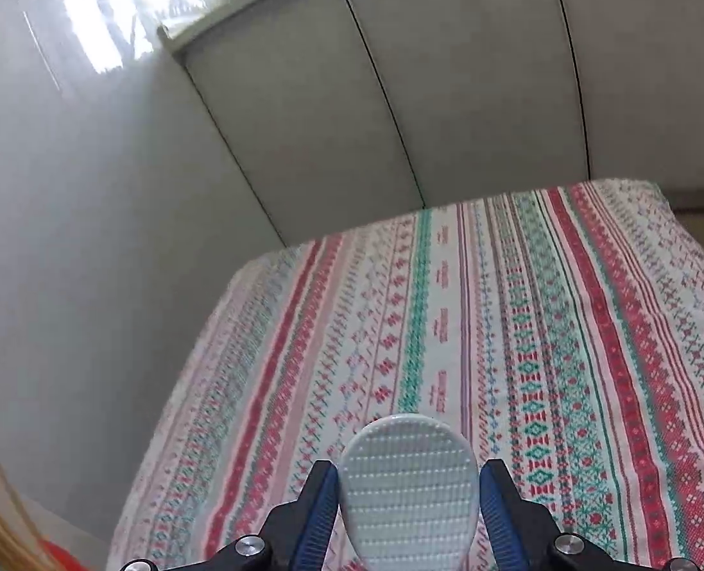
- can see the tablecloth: YES.
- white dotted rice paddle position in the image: (409, 515)
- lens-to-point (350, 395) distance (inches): 12.7
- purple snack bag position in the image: No purple snack bag visible.
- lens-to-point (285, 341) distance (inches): 16.3
